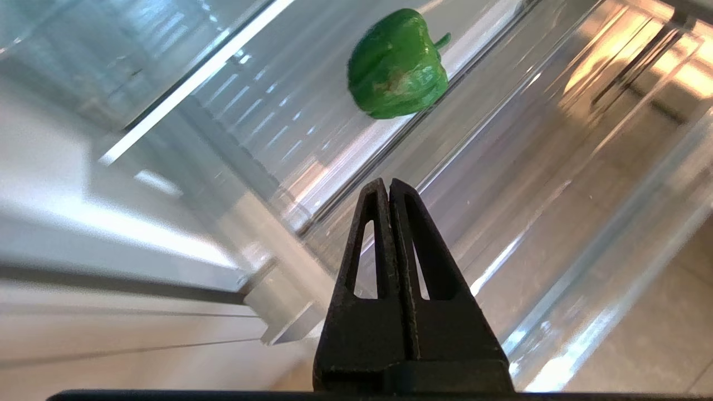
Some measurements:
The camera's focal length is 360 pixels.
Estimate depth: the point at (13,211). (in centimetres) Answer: 18.7 centimetres
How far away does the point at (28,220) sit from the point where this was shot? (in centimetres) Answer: 19.4 centimetres
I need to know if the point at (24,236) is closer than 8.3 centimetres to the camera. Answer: nope
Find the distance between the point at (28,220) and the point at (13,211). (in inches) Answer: 0.3 inches
